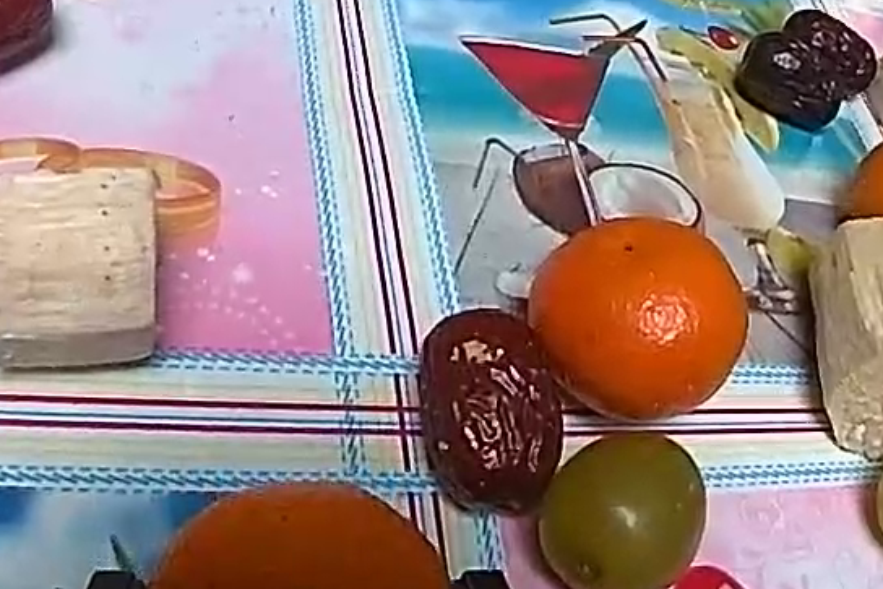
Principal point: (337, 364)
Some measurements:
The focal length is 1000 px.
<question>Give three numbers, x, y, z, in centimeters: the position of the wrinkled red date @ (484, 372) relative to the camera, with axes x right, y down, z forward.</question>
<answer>2.7, 0.4, 14.1</answer>
